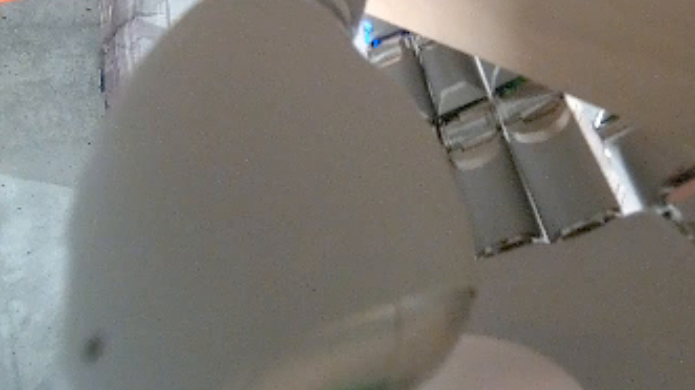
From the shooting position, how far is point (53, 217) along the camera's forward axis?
3.625 feet

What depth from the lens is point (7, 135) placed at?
0.972 metres

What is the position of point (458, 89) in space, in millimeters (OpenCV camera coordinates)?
(30, -26, 121)

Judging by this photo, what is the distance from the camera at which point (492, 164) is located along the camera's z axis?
0.111m

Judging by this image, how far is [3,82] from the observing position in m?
0.932

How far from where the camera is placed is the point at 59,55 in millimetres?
983

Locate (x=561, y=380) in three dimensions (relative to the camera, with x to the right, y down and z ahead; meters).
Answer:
(0.024, 0.019, 0.051)

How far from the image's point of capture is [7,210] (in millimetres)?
1028

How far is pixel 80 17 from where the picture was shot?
98.5 centimetres

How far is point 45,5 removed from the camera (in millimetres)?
930

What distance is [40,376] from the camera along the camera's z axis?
4.053 ft
